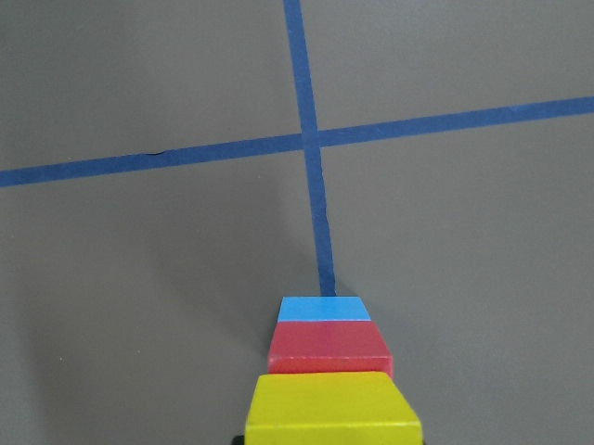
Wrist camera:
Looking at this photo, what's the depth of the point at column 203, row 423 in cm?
The point at column 203, row 423 sits about 27.7 centimeters away.
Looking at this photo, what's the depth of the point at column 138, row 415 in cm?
The point at column 138, row 415 sits about 27.7 centimeters away.
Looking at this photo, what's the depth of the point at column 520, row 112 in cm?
The point at column 520, row 112 sits about 26.1 centimeters away.
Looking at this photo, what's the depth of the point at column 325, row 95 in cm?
The point at column 325, row 95 sits about 26.2 centimeters away.
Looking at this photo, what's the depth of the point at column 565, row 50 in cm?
The point at column 565, row 50 sits about 26.0 centimeters away.
